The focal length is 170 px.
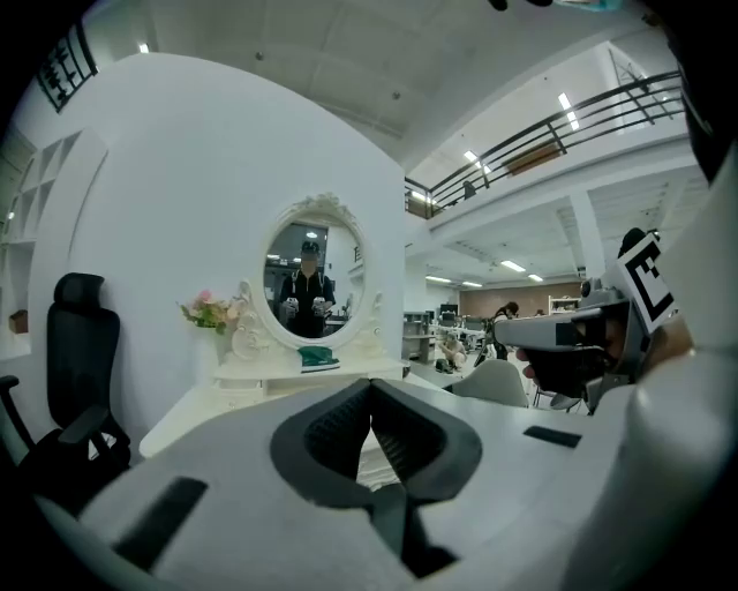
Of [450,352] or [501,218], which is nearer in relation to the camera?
[501,218]

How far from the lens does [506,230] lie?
2.579 meters

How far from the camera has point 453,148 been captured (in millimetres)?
3243

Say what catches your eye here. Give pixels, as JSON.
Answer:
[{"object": "table", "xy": [219, 410]}]

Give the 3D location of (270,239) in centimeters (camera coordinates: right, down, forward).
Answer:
(-41.0, -23.0, 65.2)

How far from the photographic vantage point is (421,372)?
3519mm

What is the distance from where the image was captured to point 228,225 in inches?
22.68

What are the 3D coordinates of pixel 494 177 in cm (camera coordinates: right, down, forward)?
(222.5, -209.3, 235.4)

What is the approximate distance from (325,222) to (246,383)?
29.50 inches

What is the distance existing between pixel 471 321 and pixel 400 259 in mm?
5547

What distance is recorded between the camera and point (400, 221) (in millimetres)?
985

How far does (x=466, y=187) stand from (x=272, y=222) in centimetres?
403.5

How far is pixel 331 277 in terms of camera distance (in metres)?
0.801

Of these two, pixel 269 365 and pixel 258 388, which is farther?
pixel 269 365

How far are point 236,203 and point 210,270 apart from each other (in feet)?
0.998

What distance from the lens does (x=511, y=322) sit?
0.140m

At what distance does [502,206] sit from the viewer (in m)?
2.164

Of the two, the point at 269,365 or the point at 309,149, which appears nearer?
the point at 269,365
